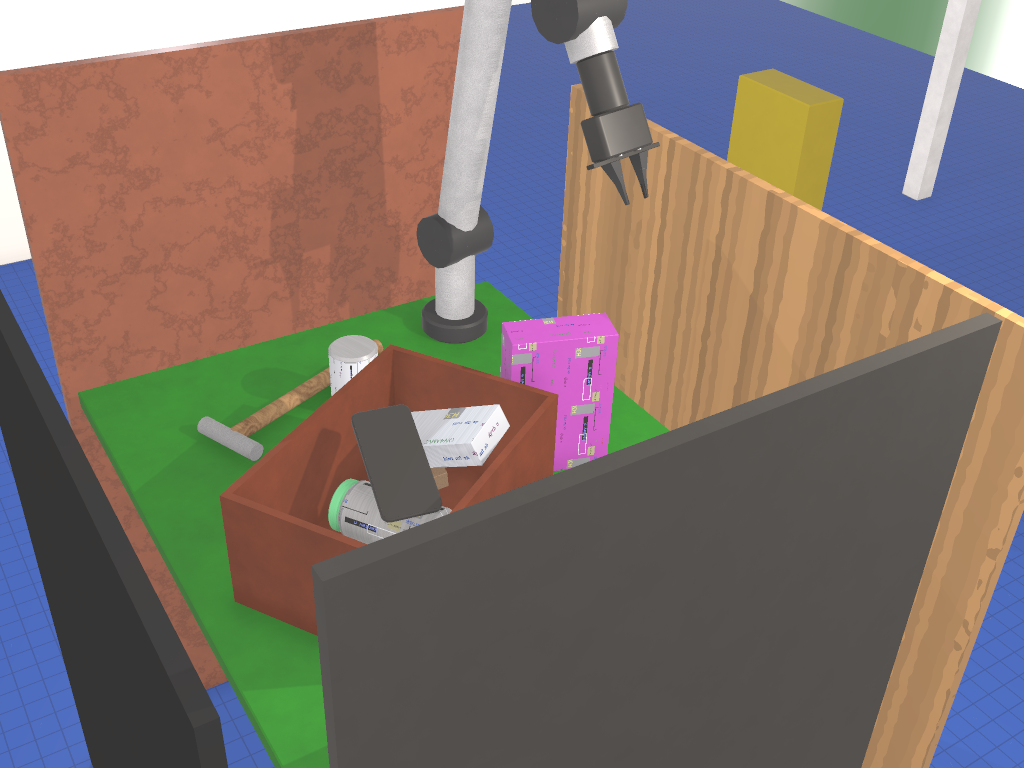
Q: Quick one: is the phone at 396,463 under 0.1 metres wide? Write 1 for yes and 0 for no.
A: 1
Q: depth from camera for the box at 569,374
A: 1.56 metres from the camera.
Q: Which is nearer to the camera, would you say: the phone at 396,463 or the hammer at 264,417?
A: The phone is nearer the lens.
